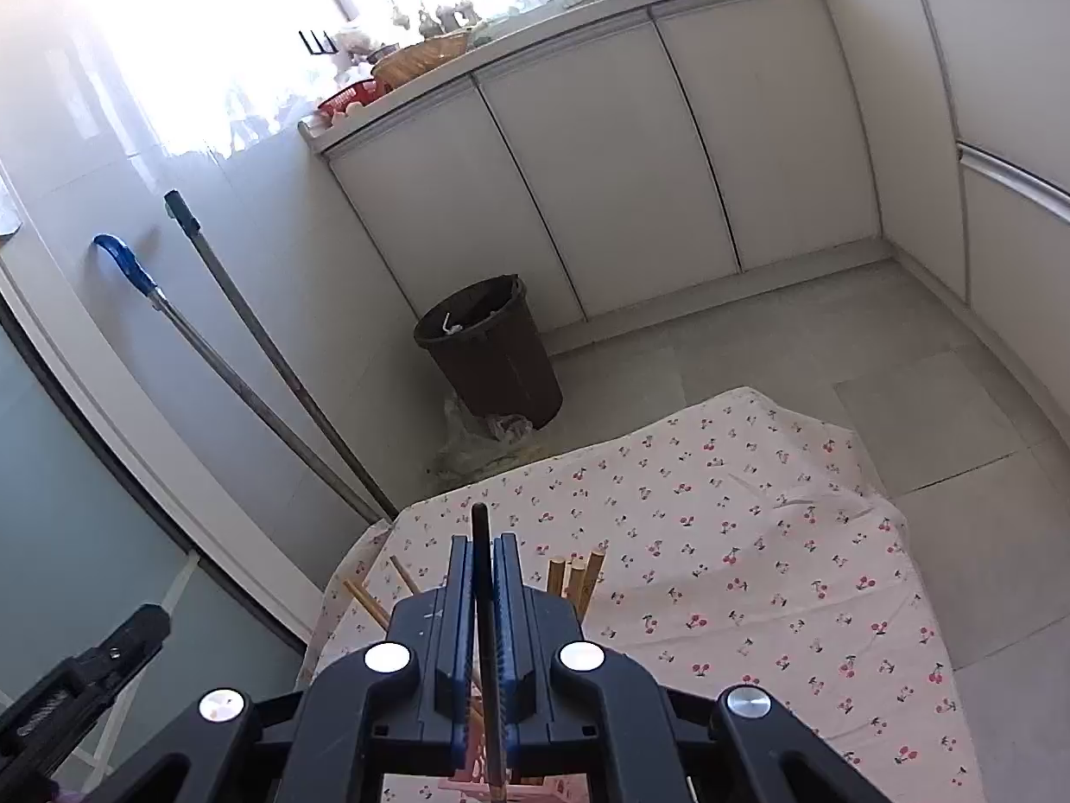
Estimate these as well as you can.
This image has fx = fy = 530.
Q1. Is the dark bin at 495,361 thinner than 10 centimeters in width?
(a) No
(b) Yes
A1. a

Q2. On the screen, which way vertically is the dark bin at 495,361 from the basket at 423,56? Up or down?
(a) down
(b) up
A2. a

